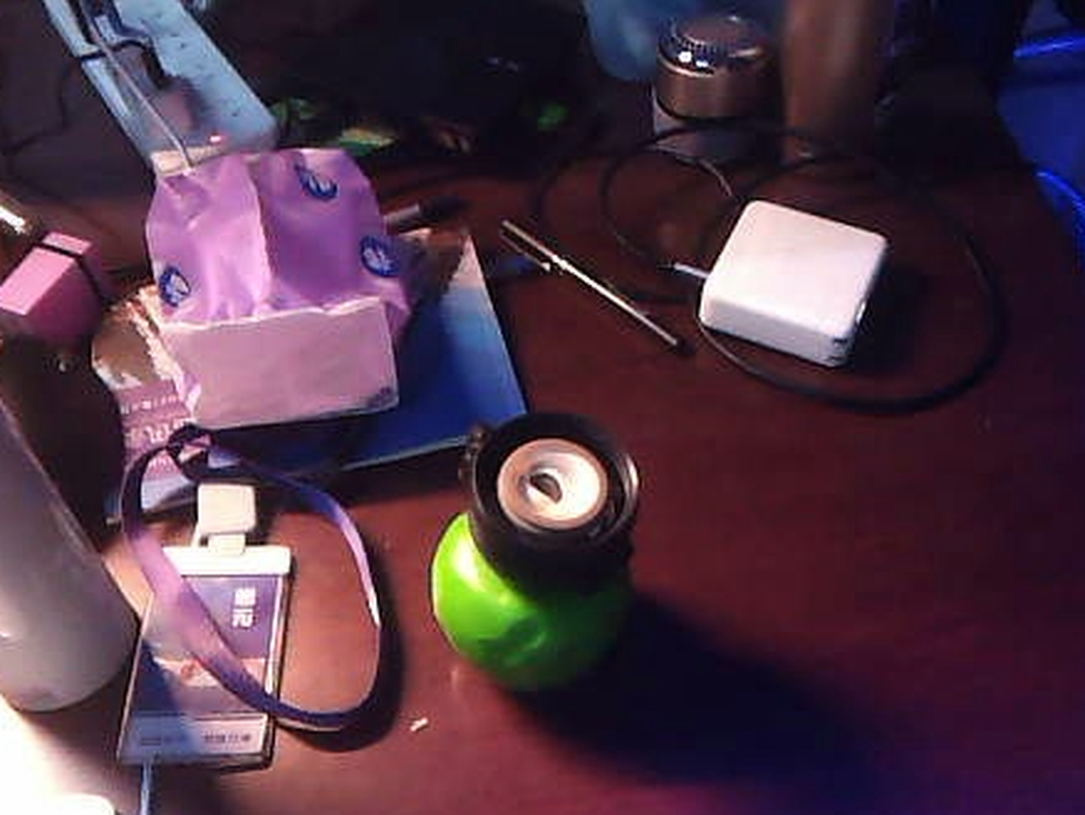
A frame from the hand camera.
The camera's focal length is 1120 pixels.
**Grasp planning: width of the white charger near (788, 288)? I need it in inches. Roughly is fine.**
3 inches

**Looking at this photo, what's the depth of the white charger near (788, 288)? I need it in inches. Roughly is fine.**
23 inches

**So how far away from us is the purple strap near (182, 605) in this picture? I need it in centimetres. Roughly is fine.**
50 centimetres

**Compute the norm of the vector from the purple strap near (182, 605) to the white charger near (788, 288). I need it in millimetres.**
334 millimetres

